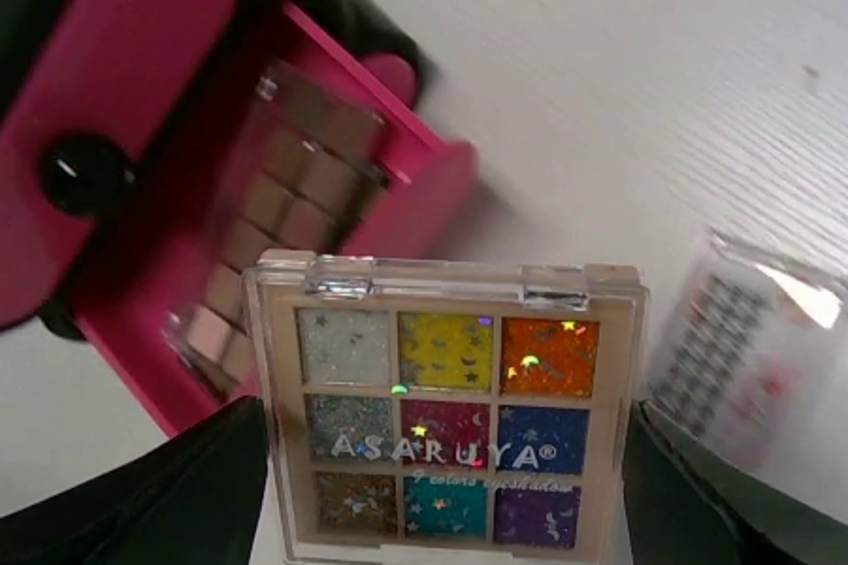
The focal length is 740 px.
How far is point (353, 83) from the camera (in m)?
0.283
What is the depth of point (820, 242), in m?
0.289
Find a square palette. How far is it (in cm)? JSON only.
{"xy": [447, 398], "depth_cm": 13.5}
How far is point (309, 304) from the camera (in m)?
0.131
